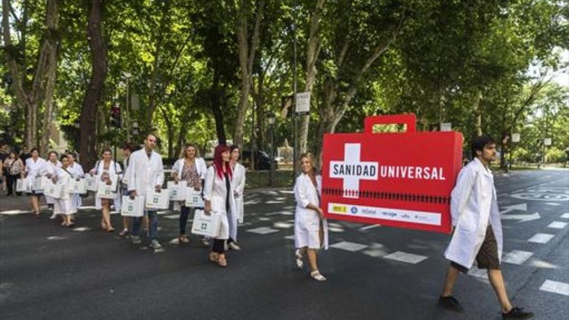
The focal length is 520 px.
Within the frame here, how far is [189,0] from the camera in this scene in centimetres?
2447

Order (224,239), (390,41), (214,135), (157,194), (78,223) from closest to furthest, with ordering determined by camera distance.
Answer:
(224,239), (157,194), (78,223), (390,41), (214,135)

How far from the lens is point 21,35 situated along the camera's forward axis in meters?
22.7

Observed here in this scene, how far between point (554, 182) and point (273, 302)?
27.5 metres

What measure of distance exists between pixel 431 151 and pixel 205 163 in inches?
233

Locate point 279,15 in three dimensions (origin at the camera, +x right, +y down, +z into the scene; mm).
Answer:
(-227, -7269, 26250)

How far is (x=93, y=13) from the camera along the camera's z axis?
16.5 metres

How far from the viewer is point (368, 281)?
253 inches

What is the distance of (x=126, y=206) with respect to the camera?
8.70m

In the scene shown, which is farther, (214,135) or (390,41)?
(214,135)

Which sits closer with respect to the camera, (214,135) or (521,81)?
(521,81)

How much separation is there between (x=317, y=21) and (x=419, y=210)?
17.5 m

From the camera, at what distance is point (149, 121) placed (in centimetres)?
2973

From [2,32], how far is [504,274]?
21.5 metres

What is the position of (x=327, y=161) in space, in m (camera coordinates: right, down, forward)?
(0.50, 0.02, 6.05)

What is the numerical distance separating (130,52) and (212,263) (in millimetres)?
26818

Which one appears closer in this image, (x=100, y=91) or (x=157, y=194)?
(x=157, y=194)

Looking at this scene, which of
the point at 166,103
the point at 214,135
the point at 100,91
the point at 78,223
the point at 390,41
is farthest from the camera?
the point at 214,135

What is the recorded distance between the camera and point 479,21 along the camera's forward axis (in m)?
24.2

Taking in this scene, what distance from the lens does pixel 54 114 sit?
47594mm

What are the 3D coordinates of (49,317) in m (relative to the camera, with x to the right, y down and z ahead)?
(-2.23, 1.50, 4.94)

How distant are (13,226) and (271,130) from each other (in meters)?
21.4

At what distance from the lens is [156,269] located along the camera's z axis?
7.00 meters
